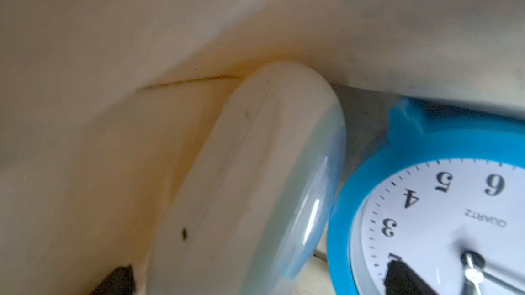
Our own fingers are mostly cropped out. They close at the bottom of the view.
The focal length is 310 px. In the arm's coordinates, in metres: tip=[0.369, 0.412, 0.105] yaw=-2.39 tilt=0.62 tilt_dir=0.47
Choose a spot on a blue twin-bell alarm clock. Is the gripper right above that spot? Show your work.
Blue twin-bell alarm clock: pixel (501, 221)
Going straight down, the gripper lands at: (256, 287)
Offset right in the picture ≈ 0.062 m
Offset up in the picture ≈ 0.011 m
Picture right, in the arm's axes = (cos(yaw), sin(yaw)) = (cos(-2.39), sin(-2.39)) = (-0.731, -0.683)
Picture up, in the arm's axes = (-sin(yaw), cos(yaw)) = (0.683, -0.731)
Move = offset right × picture right + offset up × picture up = 0.062 × (-0.731, -0.683) + 0.011 × (0.683, -0.731) = (-0.038, -0.050) m
Target = tip + move = (0.369, 0.412) + (-0.038, -0.050) = (0.331, 0.362) m
Distance to move = √((-0.038)² + (-0.050)²) = 0.063 m
Lined up (within 0.02 m)? 0.063 ≥ 0.02, so no
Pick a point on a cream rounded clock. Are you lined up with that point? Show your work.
Cream rounded clock: pixel (241, 221)
Going straight down, the gripper lands at: (256, 287)
Offset right in the picture ≈ -0.005 m
Offset up in the picture ≈ 0.020 m
Picture right, in the arm's axes = (cos(yaw), sin(yaw)) = (cos(-2.39), sin(-2.39)) = (-0.731, -0.683)
Picture up, in the arm's axes = (-sin(yaw), cos(yaw)) = (0.683, -0.731)
Move = offset right × picture right + offset up × picture up = -0.005 × (-0.731, -0.683) + 0.020 × (0.683, -0.731) = (0.017, -0.011) m
Target = tip + move = (0.369, 0.412) + (0.017, -0.011) = (0.386, 0.401) m
Distance to move = √(0.017² + (-0.011)²) = 0.02025 m
Lined up (within 0.02 m)? 0.02025 ≥ 0.02, so no
